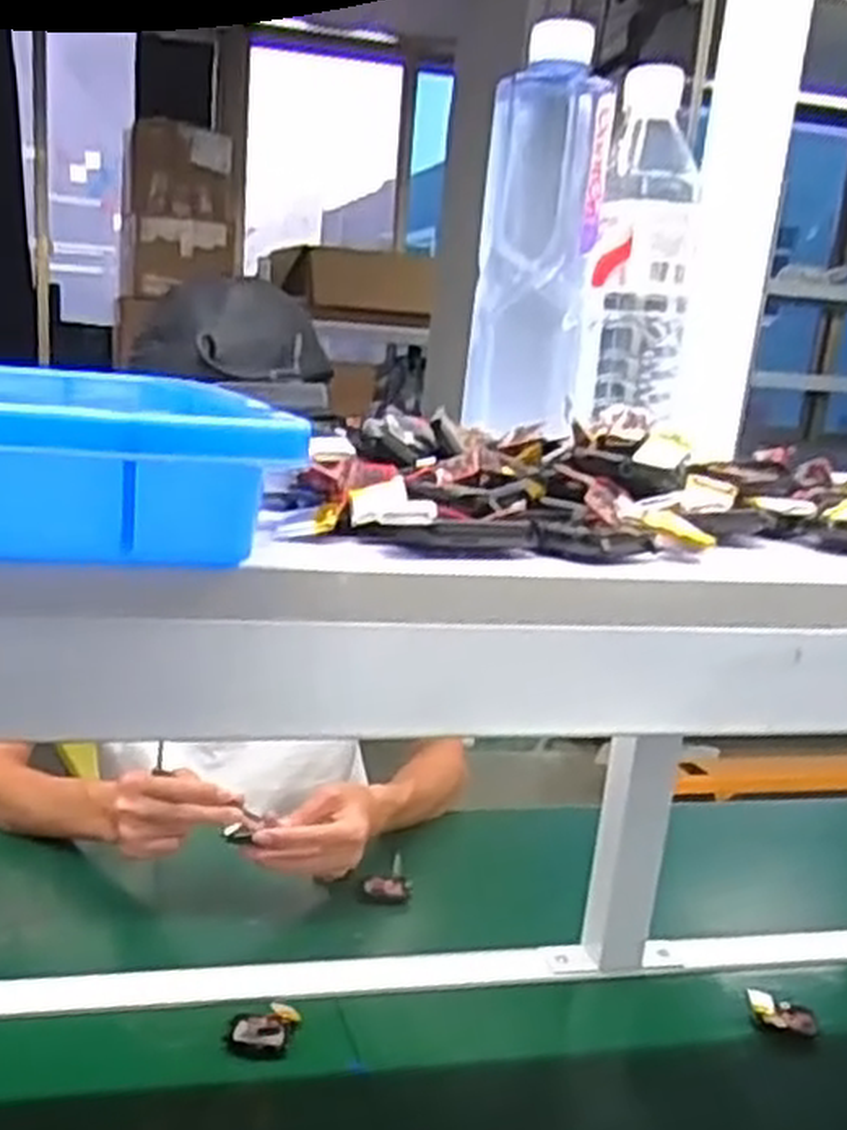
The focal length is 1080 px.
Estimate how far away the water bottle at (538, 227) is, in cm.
61.5
